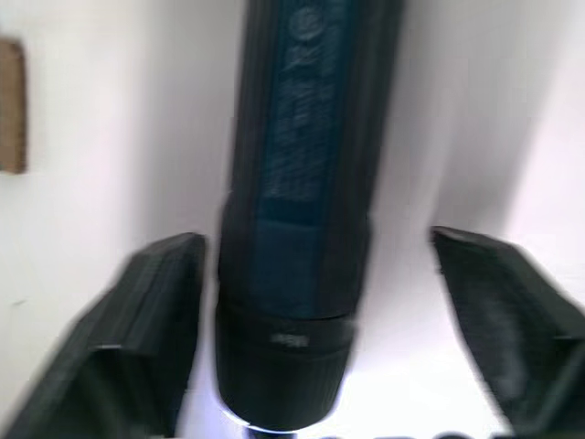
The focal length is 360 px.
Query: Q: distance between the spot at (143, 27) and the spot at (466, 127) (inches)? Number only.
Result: 3.6
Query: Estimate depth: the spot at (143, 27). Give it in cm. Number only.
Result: 9.6
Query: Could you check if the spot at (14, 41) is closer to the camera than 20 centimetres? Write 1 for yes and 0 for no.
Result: 1
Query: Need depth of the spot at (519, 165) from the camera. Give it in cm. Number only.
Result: 9.3
